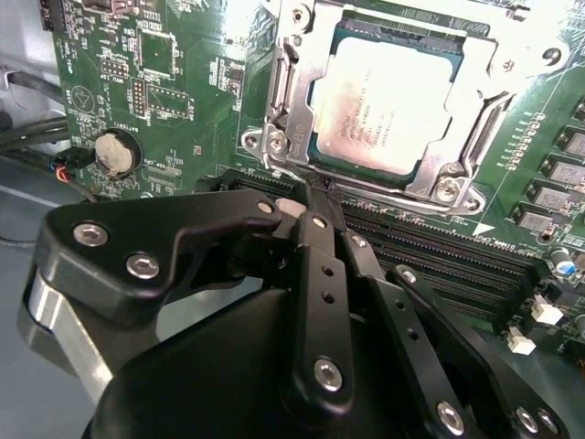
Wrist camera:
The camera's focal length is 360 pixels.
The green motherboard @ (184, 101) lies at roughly 15.5 cm from the camera.
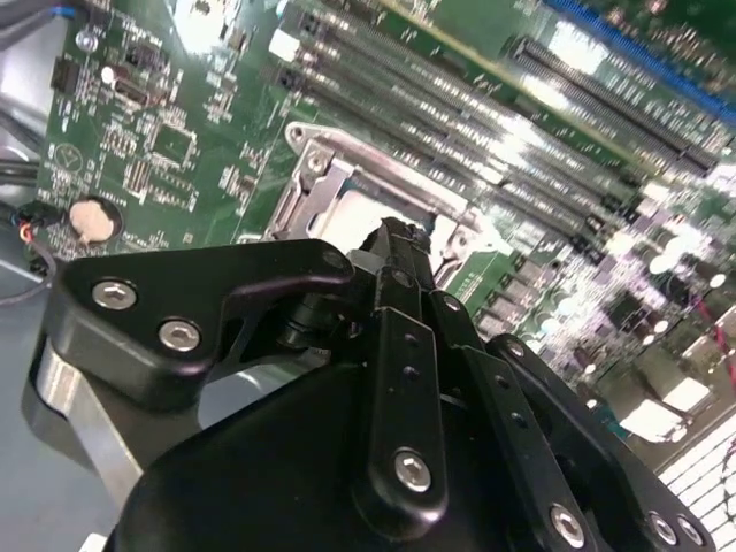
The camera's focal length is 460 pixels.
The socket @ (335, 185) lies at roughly 18.7 cm from the camera.
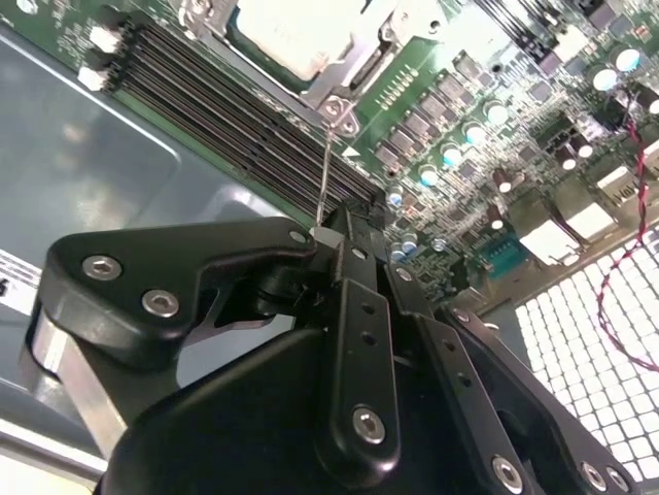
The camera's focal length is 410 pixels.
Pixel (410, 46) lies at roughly 17.0 cm from the camera.
